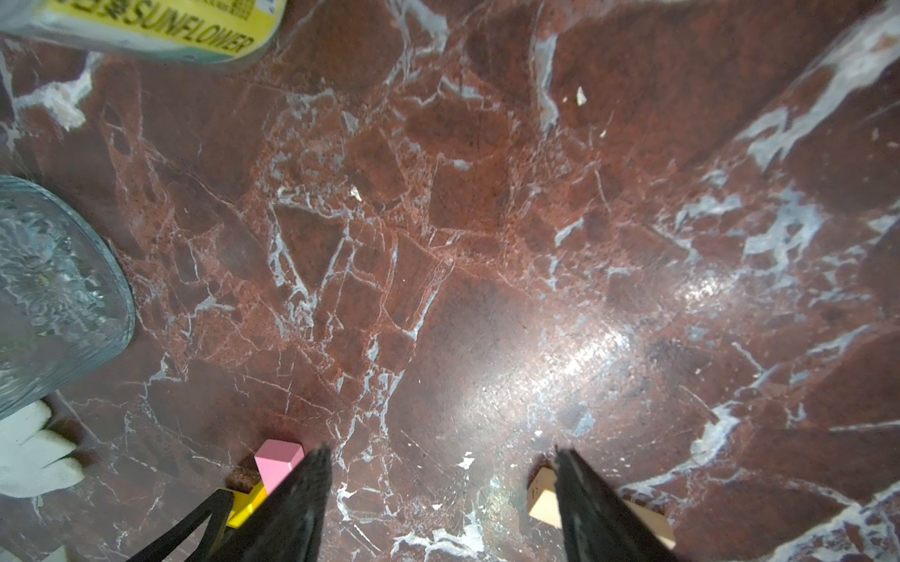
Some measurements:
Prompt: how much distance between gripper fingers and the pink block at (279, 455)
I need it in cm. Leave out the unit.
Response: 19.1

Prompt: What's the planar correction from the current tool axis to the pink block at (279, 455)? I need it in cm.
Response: 11.9 to the left / 12.0 down

